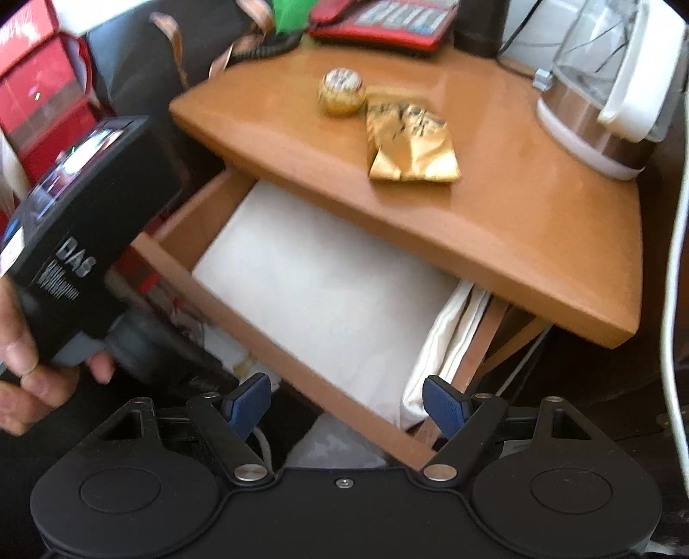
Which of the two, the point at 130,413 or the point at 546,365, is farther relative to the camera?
the point at 546,365

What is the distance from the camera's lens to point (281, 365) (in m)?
0.207

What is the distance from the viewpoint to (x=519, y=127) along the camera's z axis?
236mm

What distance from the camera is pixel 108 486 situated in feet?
0.138

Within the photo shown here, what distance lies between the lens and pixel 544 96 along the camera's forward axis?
225 mm

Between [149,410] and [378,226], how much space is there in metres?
0.168

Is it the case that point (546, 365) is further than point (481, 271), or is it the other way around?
point (546, 365)

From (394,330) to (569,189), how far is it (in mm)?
206

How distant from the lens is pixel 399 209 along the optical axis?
0.627 ft

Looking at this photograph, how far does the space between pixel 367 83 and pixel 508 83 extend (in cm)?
18.2

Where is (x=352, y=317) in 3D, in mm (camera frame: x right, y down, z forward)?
(4, 13, 318)

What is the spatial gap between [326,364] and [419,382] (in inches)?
4.13

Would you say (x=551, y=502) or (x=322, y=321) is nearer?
(x=551, y=502)

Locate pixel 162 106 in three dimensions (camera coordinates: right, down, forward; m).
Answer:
(-0.227, -0.241, 0.288)

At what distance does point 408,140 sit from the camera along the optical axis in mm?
184

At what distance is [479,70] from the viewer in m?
0.296

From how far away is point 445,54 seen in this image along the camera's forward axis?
0.317m

